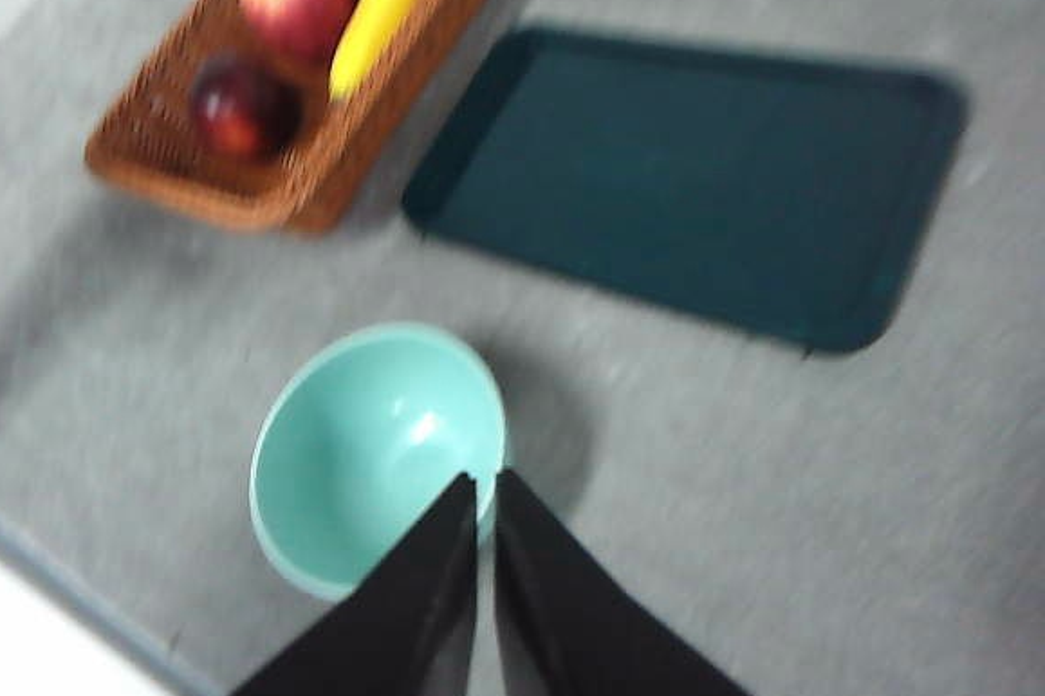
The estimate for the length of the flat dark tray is 27.0 cm.
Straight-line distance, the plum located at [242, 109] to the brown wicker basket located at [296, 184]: 9.2 cm.
